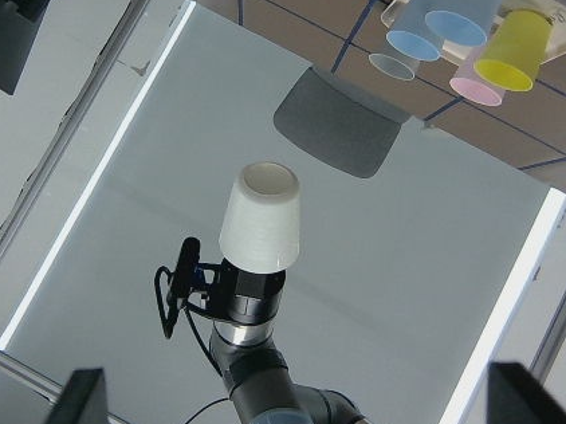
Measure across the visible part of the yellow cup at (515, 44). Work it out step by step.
True size ≈ 10.1 cm
Endpoints: (499, 86), (529, 10)
Size in pixels = √((529 - 499)² + (86 - 10)²) = 82 px
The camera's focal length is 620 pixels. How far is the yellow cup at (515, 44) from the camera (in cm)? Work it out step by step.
Depth = focal length · true size / size in pixels = 620 · 10.1 / 82 = 76.4 cm
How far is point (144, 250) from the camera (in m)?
2.507
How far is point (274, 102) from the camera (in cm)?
256.7
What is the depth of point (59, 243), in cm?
250.5
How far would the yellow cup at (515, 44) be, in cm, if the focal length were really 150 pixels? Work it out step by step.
Depth = focal length · true size / size in pixels = 150 · 10.1 / 82 = 18.5 cm
